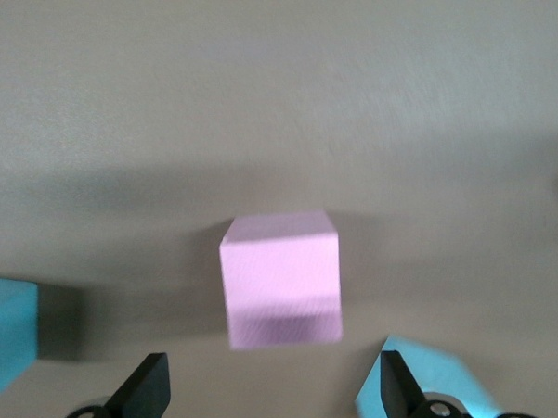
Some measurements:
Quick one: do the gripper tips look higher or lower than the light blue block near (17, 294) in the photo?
The gripper tips are lower in the photo.
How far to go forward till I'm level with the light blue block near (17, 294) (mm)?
65 mm.
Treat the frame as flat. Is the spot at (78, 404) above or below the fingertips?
The spot at (78, 404) appears below the fingertips in the frame.
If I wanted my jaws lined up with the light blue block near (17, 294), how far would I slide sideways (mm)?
168 mm to the left, approximately.
